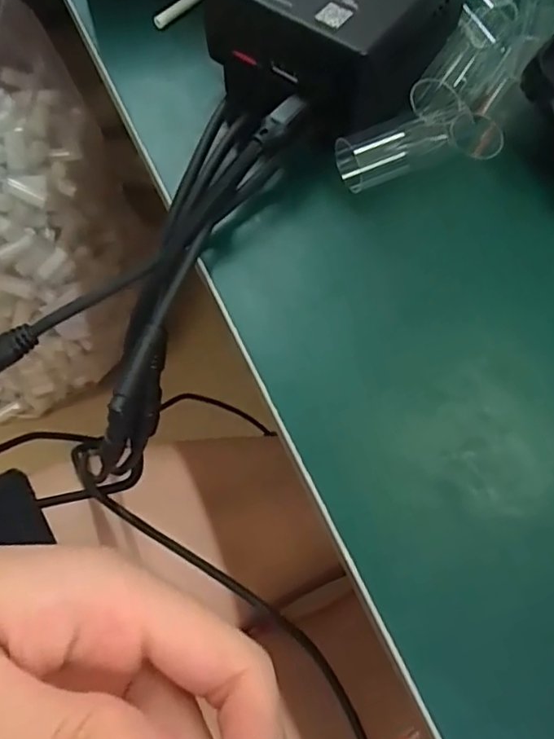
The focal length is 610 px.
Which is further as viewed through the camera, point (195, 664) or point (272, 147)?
point (272, 147)

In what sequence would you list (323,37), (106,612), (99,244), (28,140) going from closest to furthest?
1. (106,612)
2. (323,37)
3. (28,140)
4. (99,244)

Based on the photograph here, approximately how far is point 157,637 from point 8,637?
3.2cm

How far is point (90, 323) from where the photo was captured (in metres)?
0.806

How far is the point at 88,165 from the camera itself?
697 millimetres

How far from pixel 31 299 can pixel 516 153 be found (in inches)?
24.96

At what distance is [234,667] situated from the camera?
14.5 cm

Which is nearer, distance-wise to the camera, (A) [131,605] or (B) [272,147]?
(A) [131,605]

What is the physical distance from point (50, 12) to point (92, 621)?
0.887 meters

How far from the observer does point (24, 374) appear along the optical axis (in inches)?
34.30

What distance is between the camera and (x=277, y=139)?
0.705ft

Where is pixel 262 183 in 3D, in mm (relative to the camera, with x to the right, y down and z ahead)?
(-5, -72, 230)

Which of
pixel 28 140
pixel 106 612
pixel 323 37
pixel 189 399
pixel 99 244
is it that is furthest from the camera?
pixel 99 244

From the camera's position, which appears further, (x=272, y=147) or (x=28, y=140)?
(x=28, y=140)

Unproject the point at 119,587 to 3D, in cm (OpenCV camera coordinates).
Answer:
(-3.6, 5.0, 14.4)

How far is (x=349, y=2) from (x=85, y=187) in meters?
0.562

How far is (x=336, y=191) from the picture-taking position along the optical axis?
233mm

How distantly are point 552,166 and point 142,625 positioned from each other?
212 millimetres

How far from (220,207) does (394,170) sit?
2.72 inches

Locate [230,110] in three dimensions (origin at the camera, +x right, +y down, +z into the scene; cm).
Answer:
(-1.8, -10.4, 23.7)

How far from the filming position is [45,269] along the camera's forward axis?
0.695 m

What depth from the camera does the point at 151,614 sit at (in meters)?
0.143

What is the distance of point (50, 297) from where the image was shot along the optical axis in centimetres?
73.9
